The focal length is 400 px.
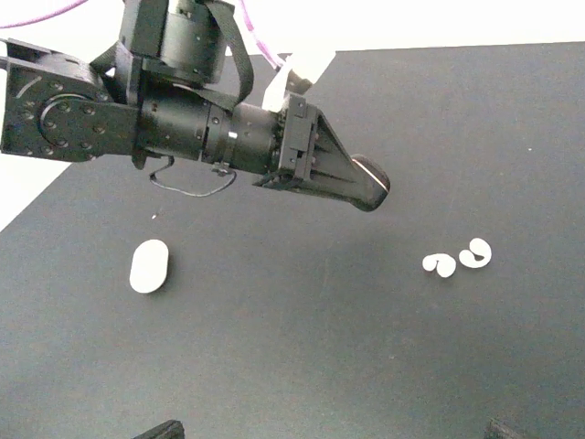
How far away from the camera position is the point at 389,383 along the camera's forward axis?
0.305 m

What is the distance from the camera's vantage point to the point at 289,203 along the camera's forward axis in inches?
18.64

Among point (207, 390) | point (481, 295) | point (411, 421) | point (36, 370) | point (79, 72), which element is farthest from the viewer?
point (36, 370)

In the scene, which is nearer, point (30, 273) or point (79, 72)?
point (79, 72)

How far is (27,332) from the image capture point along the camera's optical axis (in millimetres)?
475

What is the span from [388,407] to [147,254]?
12.48 inches

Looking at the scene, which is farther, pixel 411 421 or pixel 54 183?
pixel 54 183

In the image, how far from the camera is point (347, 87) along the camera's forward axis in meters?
0.597

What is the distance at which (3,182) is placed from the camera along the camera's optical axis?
0.710m

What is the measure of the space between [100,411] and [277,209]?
0.265 metres

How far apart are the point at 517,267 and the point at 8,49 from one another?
39.7cm

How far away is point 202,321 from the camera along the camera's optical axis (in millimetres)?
403

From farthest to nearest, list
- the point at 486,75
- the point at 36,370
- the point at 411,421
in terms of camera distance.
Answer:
the point at 486,75, the point at 36,370, the point at 411,421

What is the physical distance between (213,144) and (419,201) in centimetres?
22.6

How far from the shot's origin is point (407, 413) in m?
0.287

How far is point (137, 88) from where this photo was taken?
267 millimetres

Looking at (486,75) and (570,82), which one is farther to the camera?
(486,75)

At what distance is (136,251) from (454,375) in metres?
0.367

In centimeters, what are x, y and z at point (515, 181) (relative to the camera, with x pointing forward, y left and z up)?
(38.8, -23.0, 3.9)

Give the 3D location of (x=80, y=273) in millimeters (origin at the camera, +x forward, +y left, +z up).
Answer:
(513, 263, -68)

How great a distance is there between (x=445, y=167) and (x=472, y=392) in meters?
0.241

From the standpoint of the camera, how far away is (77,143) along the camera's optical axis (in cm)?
26.2

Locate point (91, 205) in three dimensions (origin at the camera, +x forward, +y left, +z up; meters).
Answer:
(0.607, 0.295, 0.021)
